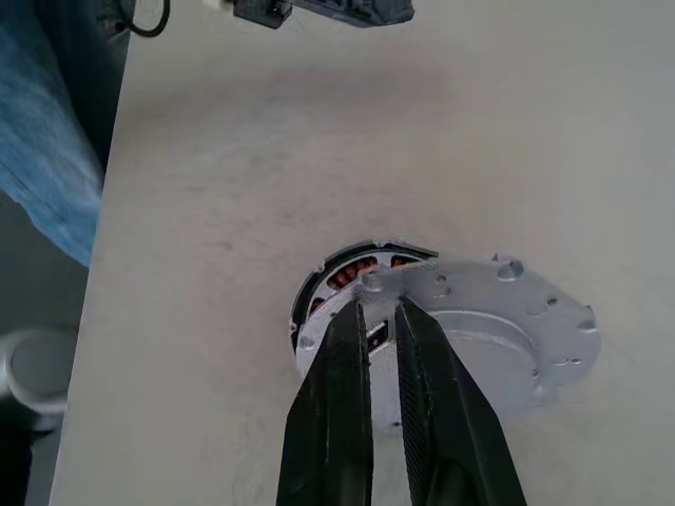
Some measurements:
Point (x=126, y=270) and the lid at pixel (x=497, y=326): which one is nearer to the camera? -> the lid at pixel (x=497, y=326)
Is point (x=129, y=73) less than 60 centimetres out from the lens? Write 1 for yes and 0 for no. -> 1
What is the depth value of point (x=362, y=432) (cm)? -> 6.3 centimetres
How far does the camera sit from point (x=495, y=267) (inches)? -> 3.8 inches
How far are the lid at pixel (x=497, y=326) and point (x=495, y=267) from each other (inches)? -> 0.7 inches
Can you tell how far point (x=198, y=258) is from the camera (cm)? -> 22.9 centimetres
